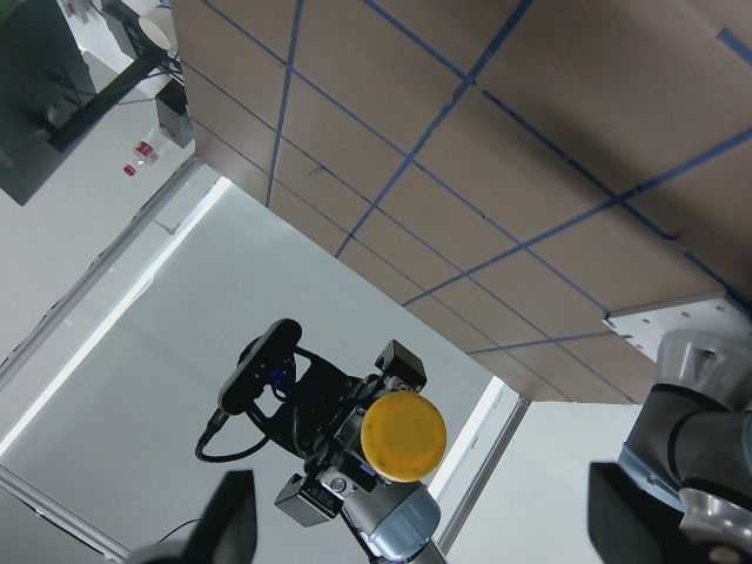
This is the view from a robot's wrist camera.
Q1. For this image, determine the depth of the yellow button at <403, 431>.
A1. Estimated at 26 cm.

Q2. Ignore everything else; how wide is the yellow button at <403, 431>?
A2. It's about 4 cm across.

